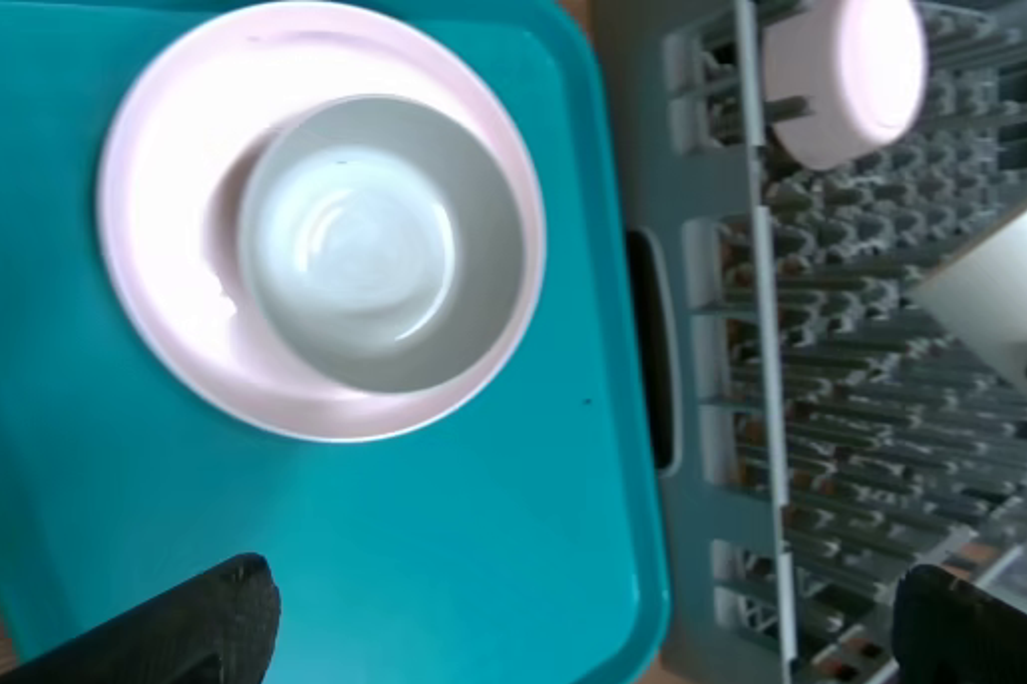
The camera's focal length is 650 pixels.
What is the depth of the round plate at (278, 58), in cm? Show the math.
Physical size ≈ 18.4 cm
Edge pixels: (98, 221), (543, 221)
Size in pixels = 543 - 98 = 445 px
Depth = focal length * physical size / size in pixels = 650 * 18.4 / 445 = 26.9 cm
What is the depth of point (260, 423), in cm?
26.3
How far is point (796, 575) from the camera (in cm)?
50.7
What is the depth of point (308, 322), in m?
0.282
